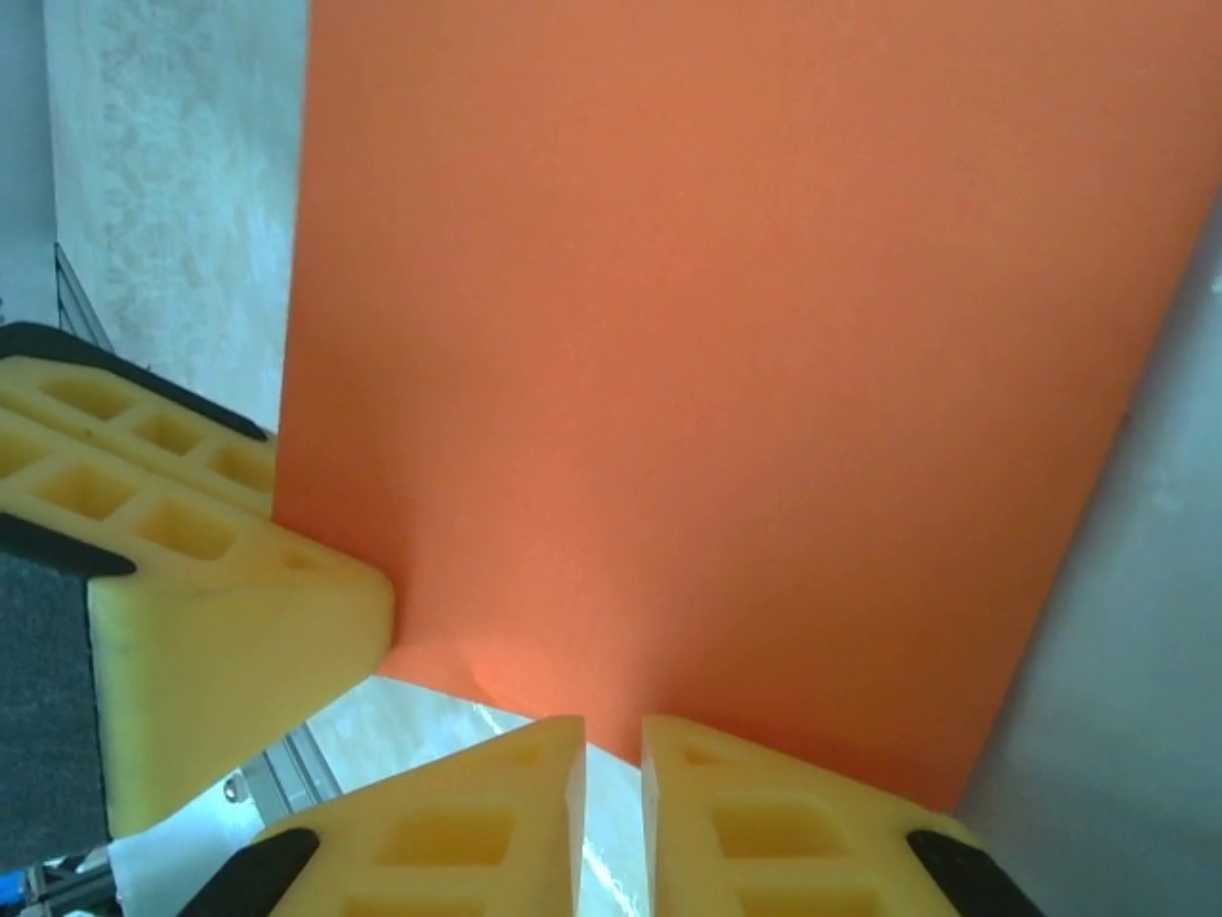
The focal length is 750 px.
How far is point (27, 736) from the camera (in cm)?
7.5
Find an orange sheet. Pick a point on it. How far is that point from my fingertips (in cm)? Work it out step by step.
Where the fingertips would meet: at (616, 750), depth ≈ 9.3 cm
Orange sheet: at (722, 325), depth ≈ 7.8 cm
Forward = object depth − fingertip depth = 7.8 − 9.3 = -1.5 cm
Right of the fingertips ≈ 1.1 cm
Down from the fingertips ≈ -5.0 cm
Straight-line distance = √(forward² + right² + down²) = √((-1.5)² + 1.1² + (-5.0)²) = 5.3 cm
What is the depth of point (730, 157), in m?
0.074
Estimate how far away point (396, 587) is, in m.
0.107
